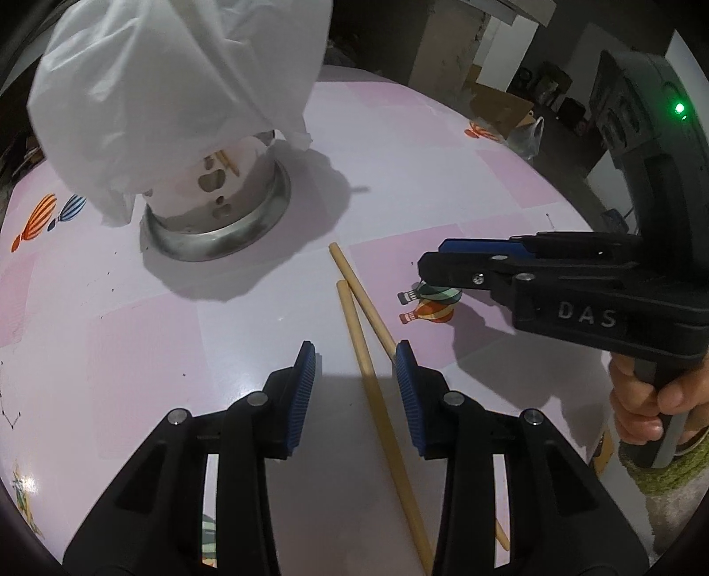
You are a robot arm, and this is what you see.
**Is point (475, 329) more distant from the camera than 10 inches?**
No.

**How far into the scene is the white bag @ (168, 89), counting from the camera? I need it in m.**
About 0.052 metres from the camera.

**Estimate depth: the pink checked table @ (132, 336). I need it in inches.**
The pink checked table @ (132, 336) sits about 4.8 inches away.

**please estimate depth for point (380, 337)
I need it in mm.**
Around 151 millimetres.

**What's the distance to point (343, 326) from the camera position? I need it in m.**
Somewhere near 0.153 metres.

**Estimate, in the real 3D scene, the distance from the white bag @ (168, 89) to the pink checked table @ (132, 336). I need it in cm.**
Estimated: 14.0 centimetres.

